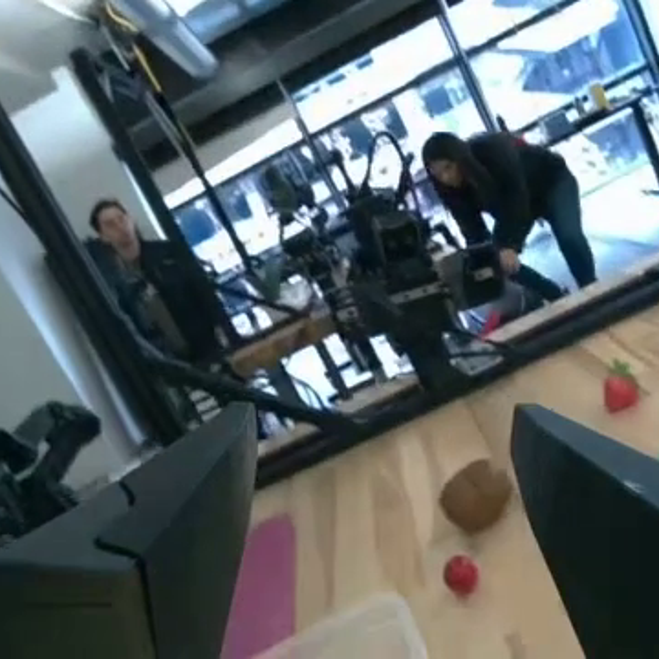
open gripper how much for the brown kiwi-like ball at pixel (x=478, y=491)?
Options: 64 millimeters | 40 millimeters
64 millimeters
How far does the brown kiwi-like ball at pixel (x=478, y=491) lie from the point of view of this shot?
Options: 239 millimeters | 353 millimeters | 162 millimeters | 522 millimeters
522 millimeters
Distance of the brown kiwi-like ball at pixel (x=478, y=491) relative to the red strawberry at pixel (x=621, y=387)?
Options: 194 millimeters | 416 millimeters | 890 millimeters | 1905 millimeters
194 millimeters
